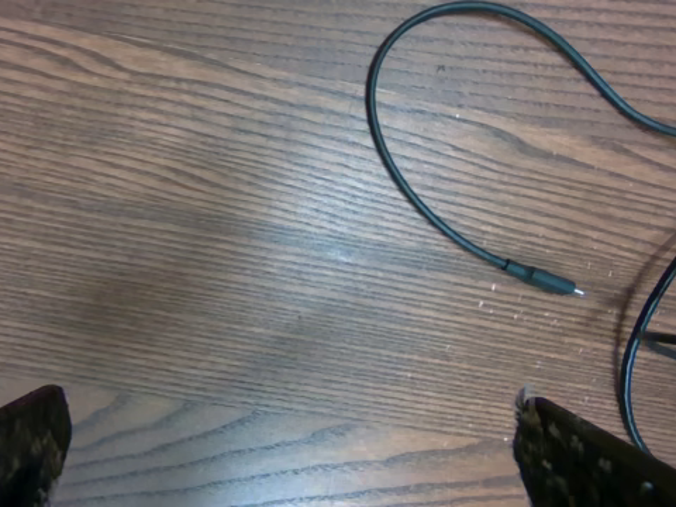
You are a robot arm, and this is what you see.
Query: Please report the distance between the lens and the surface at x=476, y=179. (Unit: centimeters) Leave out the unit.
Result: 23.5
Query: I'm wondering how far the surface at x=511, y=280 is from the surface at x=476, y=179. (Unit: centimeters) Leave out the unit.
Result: 5.5
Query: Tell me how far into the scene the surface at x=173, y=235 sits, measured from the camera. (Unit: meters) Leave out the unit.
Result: 0.209
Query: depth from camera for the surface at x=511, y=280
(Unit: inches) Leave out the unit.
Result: 9.5
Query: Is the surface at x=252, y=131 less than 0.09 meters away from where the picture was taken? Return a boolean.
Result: False
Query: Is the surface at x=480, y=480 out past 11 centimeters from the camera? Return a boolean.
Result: True
